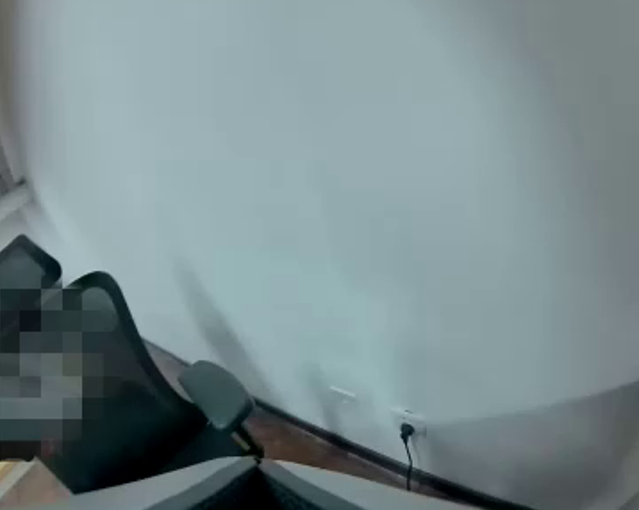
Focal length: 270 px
Query: At what distance from the camera does pixel (x=243, y=250) appear? Roughly is fine.
Result: 55 cm
Query: From this vantage point, how far off is pixel (x=291, y=134)? Roughly is fine.
Result: 41 cm
Query: Which is more close to camera, pixel (x=156, y=261) or pixel (x=236, y=204)?
Result: Pixel (x=236, y=204)
